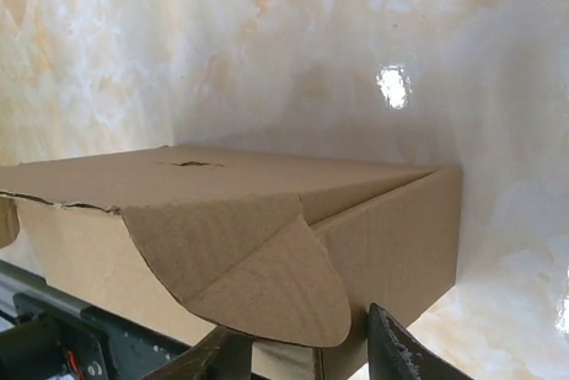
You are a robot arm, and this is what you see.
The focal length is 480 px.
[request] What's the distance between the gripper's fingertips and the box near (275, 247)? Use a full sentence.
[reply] The distance from the fingertips to the box near (275, 247) is 1.4 inches.
